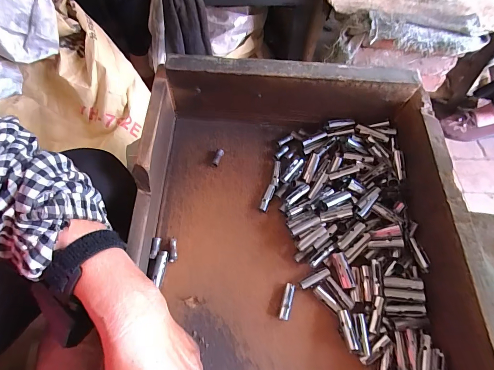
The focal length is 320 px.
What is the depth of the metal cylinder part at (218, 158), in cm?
42.9
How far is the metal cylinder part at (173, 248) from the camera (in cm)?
37.4
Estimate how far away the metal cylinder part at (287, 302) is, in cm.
34.3
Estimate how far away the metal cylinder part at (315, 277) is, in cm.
35.4
